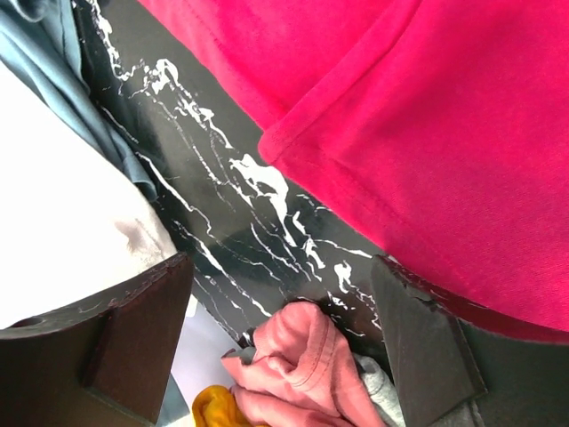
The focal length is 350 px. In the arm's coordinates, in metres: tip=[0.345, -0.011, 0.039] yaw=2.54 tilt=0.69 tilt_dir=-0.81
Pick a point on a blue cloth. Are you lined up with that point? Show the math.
Blue cloth: at (40, 49)
Spot straight below the gripper: (322, 223)
Gap right in the picture ≈ -0.213 m
Gap up in the picture ≈ 0.044 m
Picture right, in the arm's axes = (cos(yaw), sin(yaw)) = (cos(2.54), sin(2.54)) = (-0.824, 0.566)
Picture up, in the arm's axes = (-sin(yaw), cos(yaw)) = (-0.566, -0.824)
Move = gap right × picture right + gap up × picture up = -0.213 × (-0.824, 0.566) + 0.044 × (-0.566, -0.824) = (0.151, -0.157) m
Target = tip + move = (0.345, -0.011) + (0.151, -0.157) = (0.496, -0.168) m
Length of the move = √(0.151² + (-0.157)²) = 0.218 m
Lined up (within 0.02 m)? 0.218 ≥ 0.02, so no
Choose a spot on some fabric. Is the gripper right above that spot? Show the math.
Fabric: at (74, 213)
Spot straight below the gripper: (322, 223)
Gap right in the picture ≈ -0.181 m
Gap up in the picture ≈ -0.058 m, ignoring height (the point only appears above the landing spot because of the viewpoint)
Picture right, in the arm's axes = (cos(yaw), sin(yaw)) = (cos(2.54), sin(2.54)) = (-0.824, 0.566)
Picture up, in the arm's axes = (-sin(yaw), cos(yaw)) = (-0.566, -0.824)
Move = gap right × picture right + gap up × picture up = -0.181 × (-0.824, 0.566) + (-0.058) × (-0.566, -0.824) = (0.182, -0.055) m
Target = tip + move = (0.345, -0.011) + (0.182, -0.055) = (0.527, -0.066) m
Length of the move = √(0.182² + (-0.055)²) = 0.190 m
Lined up (within 0.02 m)? 0.190 ≥ 0.02, so no
